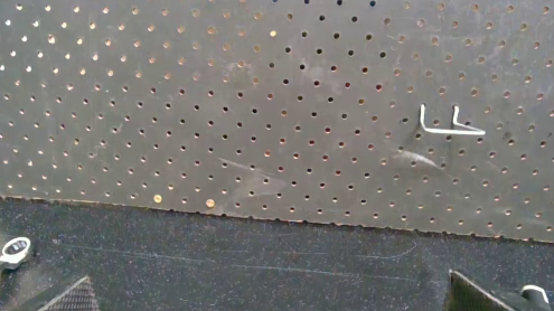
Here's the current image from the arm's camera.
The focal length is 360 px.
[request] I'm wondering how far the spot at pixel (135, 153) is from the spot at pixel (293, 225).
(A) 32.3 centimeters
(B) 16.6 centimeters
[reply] (B)
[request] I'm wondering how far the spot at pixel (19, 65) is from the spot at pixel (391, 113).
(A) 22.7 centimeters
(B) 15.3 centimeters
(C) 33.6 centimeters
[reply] (C)
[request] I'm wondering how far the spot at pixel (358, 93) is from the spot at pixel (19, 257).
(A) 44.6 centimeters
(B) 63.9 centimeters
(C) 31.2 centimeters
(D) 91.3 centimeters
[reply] (C)
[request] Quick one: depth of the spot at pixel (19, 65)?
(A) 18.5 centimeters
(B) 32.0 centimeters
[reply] (B)
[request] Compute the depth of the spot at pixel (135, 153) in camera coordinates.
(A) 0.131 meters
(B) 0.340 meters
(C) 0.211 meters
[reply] (B)
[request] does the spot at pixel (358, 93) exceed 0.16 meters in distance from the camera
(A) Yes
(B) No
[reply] (A)
